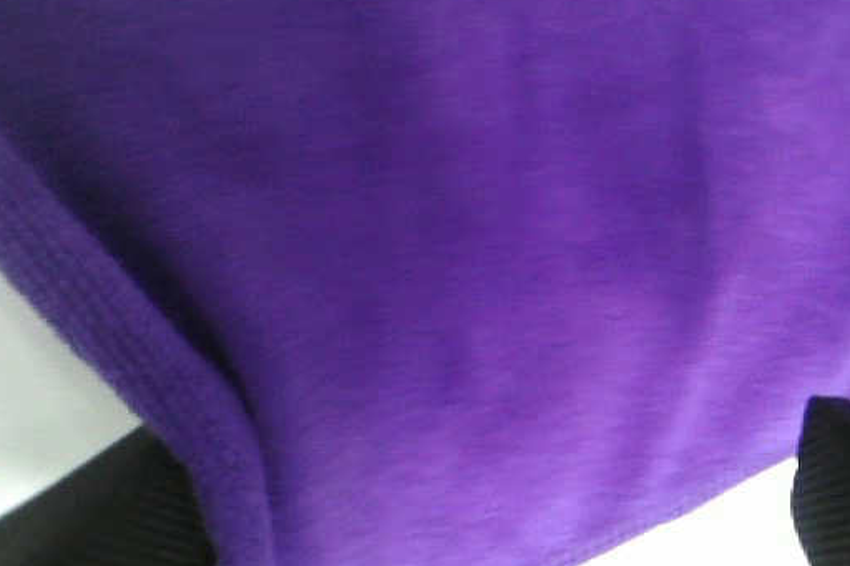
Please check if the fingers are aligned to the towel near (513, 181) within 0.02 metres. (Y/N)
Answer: N
